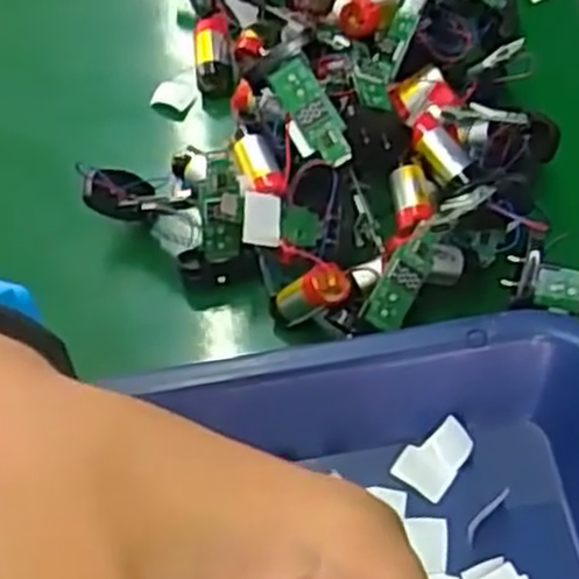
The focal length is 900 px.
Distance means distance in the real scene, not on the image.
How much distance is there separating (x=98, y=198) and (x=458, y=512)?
0.623 feet

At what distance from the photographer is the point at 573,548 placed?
303 mm

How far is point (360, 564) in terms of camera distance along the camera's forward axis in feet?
0.525

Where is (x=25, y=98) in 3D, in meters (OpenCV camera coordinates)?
(-0.126, -0.091, 0.446)

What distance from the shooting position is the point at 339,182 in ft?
1.182

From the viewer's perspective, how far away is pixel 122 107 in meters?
0.444

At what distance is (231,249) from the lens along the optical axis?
0.364 m

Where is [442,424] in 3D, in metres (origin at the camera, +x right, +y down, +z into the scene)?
(0.056, 0.049, 0.325)

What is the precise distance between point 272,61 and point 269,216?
59mm

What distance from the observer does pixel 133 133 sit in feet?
1.449

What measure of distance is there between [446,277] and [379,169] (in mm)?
55

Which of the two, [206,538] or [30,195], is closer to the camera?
[206,538]

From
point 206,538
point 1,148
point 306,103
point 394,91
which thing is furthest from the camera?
point 1,148

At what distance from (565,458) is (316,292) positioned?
108mm

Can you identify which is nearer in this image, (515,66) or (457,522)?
(457,522)

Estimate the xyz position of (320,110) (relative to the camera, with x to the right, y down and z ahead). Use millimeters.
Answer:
(12, -68, 350)

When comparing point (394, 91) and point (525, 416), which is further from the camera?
point (394, 91)

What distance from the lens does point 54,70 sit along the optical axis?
460 millimetres

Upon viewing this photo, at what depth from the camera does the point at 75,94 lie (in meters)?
0.447

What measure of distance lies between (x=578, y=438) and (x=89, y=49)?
307mm

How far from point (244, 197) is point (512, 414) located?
0.424ft

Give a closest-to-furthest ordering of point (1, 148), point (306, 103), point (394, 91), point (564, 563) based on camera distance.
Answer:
point (564, 563) < point (306, 103) < point (394, 91) < point (1, 148)

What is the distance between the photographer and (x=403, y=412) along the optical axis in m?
0.325
